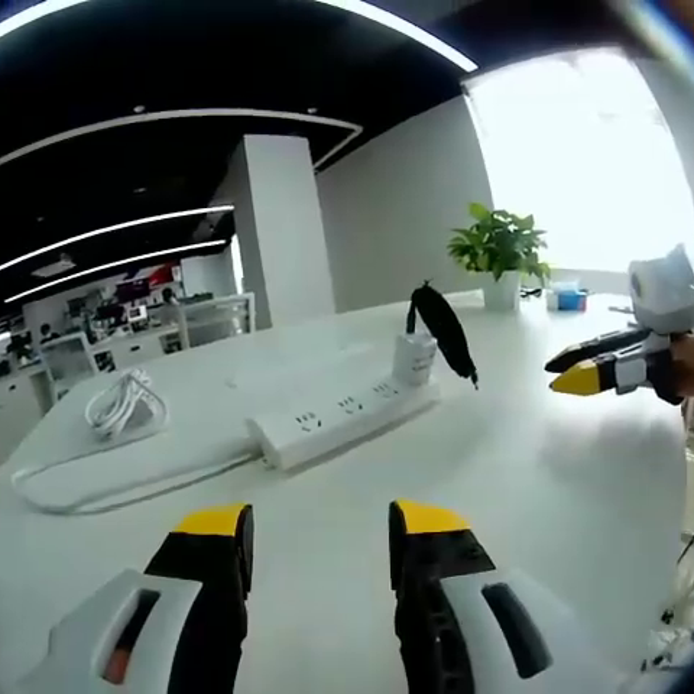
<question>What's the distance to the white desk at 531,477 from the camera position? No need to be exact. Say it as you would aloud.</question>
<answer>seventeen centimetres</answer>
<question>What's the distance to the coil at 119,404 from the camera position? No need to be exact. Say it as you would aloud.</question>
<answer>thirty-seven centimetres</answer>
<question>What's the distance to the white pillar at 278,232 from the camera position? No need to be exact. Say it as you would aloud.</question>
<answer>three hundred eight centimetres</answer>
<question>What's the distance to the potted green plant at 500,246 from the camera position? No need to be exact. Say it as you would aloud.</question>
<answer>seventy-seven centimetres</answer>
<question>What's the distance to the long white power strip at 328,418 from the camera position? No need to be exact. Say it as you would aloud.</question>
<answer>twenty-seven centimetres</answer>
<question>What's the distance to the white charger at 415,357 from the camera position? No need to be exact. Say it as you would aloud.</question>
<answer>thirty centimetres</answer>
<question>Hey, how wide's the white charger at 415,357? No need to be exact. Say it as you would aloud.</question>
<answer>four centimetres</answer>
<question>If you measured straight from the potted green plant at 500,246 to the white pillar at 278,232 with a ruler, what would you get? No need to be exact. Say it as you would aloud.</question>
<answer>two hundred seventy-one centimetres</answer>
